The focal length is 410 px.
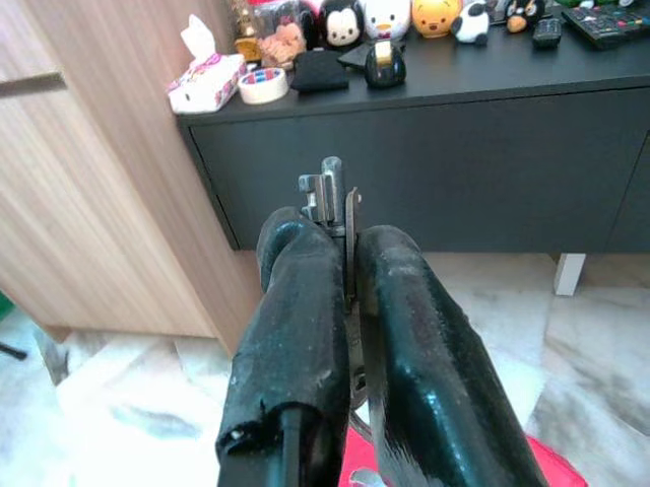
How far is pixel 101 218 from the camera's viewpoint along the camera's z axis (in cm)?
76.8

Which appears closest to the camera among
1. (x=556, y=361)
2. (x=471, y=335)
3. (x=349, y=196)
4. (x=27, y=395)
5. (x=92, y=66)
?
(x=471, y=335)

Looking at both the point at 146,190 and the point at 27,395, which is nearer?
the point at 146,190

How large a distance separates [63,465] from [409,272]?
1126 millimetres

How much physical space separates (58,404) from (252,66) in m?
0.948

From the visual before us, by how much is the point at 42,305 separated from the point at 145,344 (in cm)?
27.4

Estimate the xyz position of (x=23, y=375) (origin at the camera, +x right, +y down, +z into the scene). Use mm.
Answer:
(-821, 377, 1108)

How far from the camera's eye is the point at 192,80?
0.754m

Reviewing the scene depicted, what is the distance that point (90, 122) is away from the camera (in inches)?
24.31

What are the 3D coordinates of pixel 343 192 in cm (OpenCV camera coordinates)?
(0.5, -1.1, 10.2)

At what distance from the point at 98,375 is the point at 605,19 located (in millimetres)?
1358

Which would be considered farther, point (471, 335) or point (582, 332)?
point (582, 332)

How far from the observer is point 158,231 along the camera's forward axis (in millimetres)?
758

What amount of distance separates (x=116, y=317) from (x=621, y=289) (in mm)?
1221

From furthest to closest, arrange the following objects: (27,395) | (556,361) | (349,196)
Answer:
1. (27,395)
2. (556,361)
3. (349,196)

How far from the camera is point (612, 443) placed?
743 mm

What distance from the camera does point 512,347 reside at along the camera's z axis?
0.908 metres

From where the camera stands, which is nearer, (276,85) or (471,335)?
(471,335)

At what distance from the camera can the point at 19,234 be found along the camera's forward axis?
859mm

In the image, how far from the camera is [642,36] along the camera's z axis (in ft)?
2.209

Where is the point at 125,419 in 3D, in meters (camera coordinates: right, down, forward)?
(-0.466, 0.424, 0.947)

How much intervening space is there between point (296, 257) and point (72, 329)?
1370mm

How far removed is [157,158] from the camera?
0.747 metres
